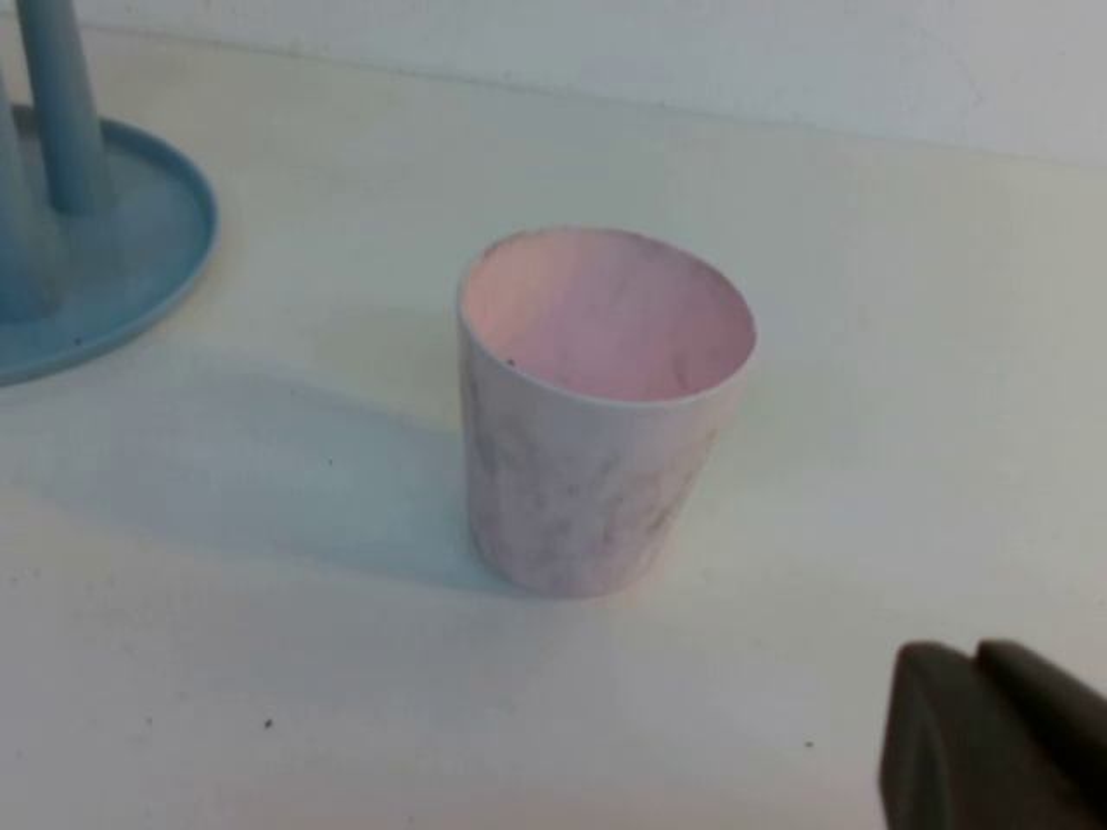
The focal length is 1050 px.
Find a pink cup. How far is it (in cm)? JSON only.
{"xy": [597, 407], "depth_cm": 24.2}
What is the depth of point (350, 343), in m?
0.384
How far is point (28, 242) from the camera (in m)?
0.356
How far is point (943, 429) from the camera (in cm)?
39.1
